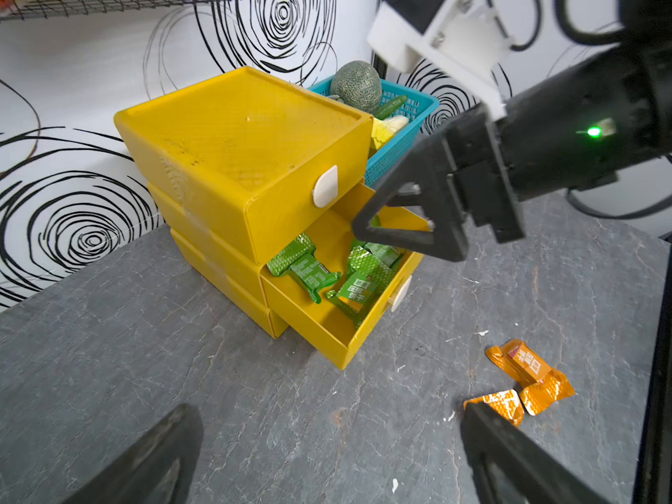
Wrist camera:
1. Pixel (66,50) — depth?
34.0 cm
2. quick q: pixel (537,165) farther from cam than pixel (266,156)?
no
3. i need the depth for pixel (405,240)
19.0 cm
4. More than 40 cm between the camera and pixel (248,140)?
no
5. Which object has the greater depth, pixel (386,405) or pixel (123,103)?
pixel (123,103)
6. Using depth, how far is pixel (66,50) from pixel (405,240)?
46.6 cm
